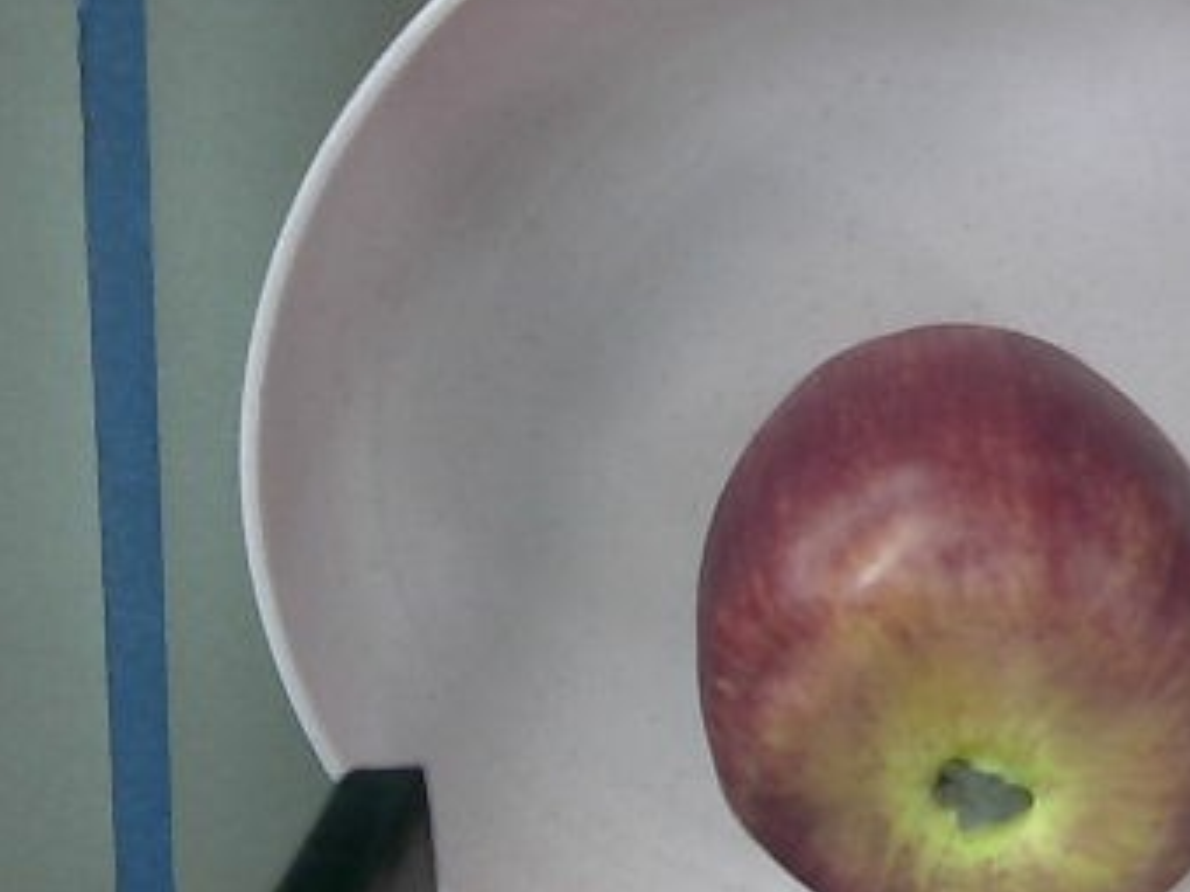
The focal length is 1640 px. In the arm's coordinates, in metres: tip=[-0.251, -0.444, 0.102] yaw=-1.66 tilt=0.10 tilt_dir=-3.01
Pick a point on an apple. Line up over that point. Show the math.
Apple: pixel (978, 680)
Where the gripper would land: (903, 688)
Error right in the picture ≈ 0.008 m
Error up in the picture ≈ 0.001 m
Picture right, in the arm's axes = (cos(yaw), sin(yaw)) = (cos(-1.66), sin(-1.66)) = (-0.089, -0.996)
Picture up, in the arm's axes = (-sin(yaw), cos(yaw)) = (0.996, -0.089)
Move = error right × picture right + error up × picture up = 0.008 × (-0.089, -0.996) + 0.001 × (0.996, -0.089) = (0.000, -0.008) m
Target = tip + move = (-0.251, -0.444) + (0.000, -0.008) = (-0.251, -0.452) m
Distance to move = √(0.000² + (-0.008)²) = 0.008 m
Lined up before the move (within 0.02 m)? 0.008 < 0.02, so yes
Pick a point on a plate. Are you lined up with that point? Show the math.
Plate: pixel (876, 106)
Where the gripper would land: (903, 688)
Error right in the picture ≈ 0.000 m
Error up in the picture ≈ 0.056 m
Picture right, in the arm's axes = (cos(yaw), sin(yaw)) = (cos(-1.66), sin(-1.66)) = (-0.089, -0.996)
Picture up, in the arm's axes = (-sin(yaw), cos(yaw)) = (0.996, -0.089)
Move = error right × picture right + error up × picture up = 0.000 × (-0.089, -0.996) + 0.056 × (0.996, -0.089) = (0.056, -0.005) m
Target = tip + move = (-0.251, -0.444) + (0.056, -0.005) = (-0.195, -0.449) m
Distance to move = √(0.056² + (-0.005)²) = 0.056 m
Lined up (within 0.02 m)? 0.056 ≥ 0.02, so no
